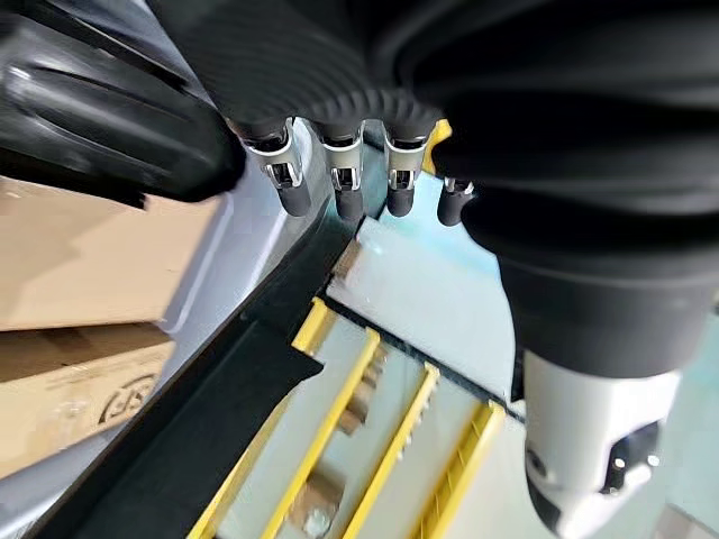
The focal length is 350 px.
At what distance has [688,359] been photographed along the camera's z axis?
0.191ft

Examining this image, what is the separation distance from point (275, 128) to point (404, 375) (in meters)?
1.29

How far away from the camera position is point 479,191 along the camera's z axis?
2.75 inches

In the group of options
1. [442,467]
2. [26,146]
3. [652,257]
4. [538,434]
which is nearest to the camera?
[652,257]

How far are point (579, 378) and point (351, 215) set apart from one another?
14.9cm

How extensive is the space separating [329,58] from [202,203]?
0.51 meters

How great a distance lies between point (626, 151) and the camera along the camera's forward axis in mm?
45

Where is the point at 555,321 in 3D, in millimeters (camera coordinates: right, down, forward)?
(33, 6, 62)

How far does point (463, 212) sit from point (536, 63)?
1.21 inches

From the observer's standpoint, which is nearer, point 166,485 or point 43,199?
point 166,485

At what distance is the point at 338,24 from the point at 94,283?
19.09 inches

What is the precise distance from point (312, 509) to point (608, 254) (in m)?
1.41

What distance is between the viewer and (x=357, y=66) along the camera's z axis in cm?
6.9

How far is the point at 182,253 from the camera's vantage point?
0.53 meters

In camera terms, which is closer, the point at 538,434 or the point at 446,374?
the point at 538,434

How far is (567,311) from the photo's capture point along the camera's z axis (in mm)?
59

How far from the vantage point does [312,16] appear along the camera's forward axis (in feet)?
0.20

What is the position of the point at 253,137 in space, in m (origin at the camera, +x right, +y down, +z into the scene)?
(-0.035, -0.047, 0.109)

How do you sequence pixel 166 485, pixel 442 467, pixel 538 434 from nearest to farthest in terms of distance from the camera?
pixel 538 434 < pixel 166 485 < pixel 442 467

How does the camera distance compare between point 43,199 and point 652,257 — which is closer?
point 652,257

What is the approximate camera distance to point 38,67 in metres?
0.30

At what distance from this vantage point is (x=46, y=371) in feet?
1.22

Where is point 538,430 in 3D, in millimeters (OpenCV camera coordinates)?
(36, 30, 75)
